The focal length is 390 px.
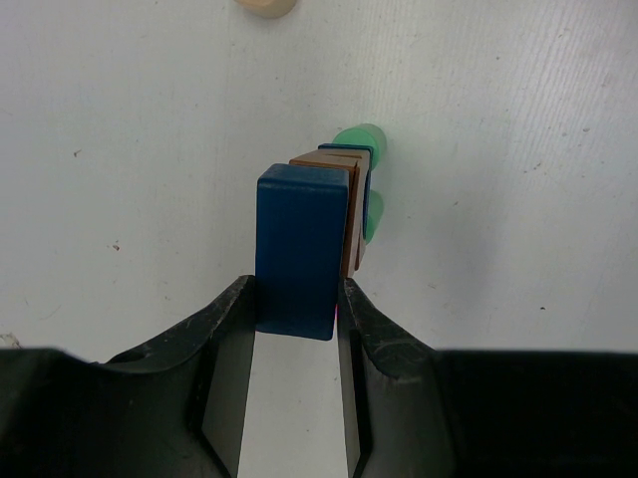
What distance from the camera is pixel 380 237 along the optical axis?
30.3 cm

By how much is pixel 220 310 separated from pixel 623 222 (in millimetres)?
278

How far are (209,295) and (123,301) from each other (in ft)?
0.330

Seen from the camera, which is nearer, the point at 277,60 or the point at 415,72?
the point at 415,72

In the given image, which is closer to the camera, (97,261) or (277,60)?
(277,60)

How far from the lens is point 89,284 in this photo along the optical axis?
1.303 ft

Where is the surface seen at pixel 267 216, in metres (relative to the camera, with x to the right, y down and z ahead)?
(-0.015, -0.009, 0.132)

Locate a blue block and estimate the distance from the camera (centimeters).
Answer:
(298, 249), 13.4 centimeters

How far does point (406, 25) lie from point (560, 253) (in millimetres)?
189

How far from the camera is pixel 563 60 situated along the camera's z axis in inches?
9.36

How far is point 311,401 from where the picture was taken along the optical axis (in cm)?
37.1

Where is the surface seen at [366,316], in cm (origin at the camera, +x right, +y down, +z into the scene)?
(1.4, 1.9, 10.2)

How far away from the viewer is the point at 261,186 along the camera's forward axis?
0.129 metres

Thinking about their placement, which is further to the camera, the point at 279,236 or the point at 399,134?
the point at 399,134

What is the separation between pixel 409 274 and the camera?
12.06 inches

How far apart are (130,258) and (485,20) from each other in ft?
1.139

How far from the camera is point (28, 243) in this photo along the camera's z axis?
400mm

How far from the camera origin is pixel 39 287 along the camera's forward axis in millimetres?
417
